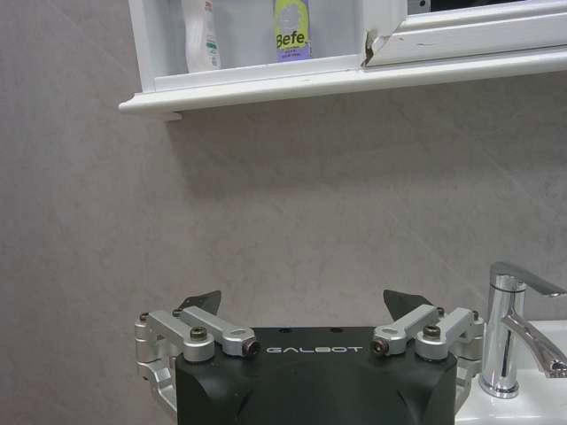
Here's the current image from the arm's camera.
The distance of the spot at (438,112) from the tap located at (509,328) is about 12 inches.
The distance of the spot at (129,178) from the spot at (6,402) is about 20 inches.
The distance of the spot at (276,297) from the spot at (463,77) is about 16 inches.
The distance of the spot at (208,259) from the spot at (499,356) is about 18 inches.
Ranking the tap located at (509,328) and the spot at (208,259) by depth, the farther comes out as the spot at (208,259).
